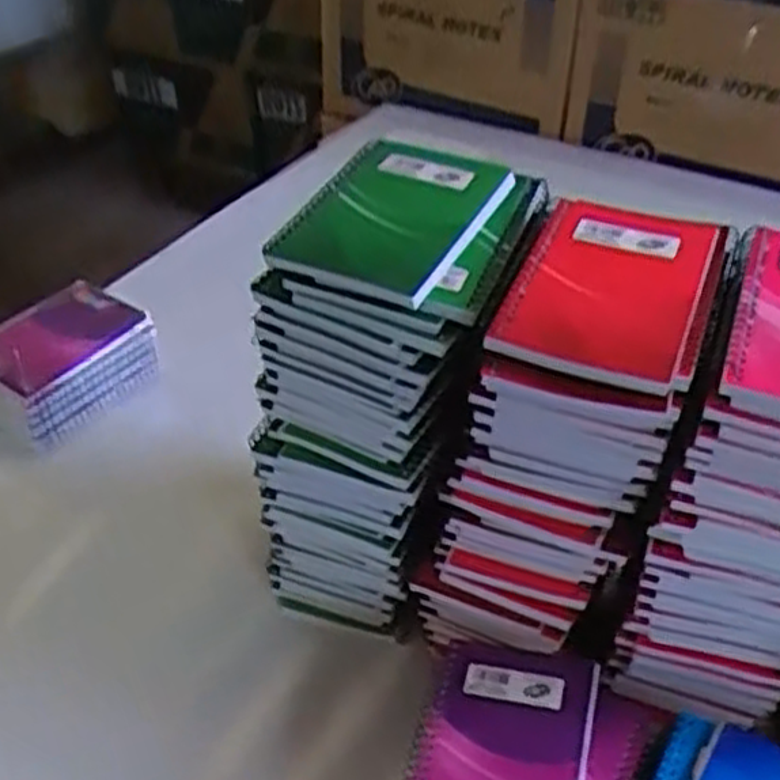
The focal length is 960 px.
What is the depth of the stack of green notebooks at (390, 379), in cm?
58.1
